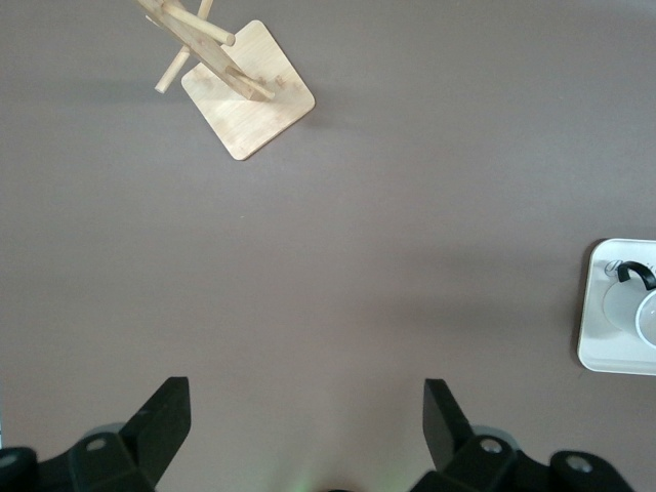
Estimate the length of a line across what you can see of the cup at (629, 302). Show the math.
Real span ≈ 10.5 cm
Edges: (629, 261), (629, 332)
Span in pixels = 332 - 261 = 71 px
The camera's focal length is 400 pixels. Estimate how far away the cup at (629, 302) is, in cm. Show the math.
Depth = focal length × real span / span in pixels = 400 × 10.5 / 71 = 59.2 cm
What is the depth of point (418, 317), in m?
0.67
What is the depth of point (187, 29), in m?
0.38
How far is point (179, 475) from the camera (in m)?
0.73
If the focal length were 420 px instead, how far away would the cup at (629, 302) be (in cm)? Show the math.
Depth = focal length × real span / span in pixels = 420 × 10.5 / 71 = 62.1 cm
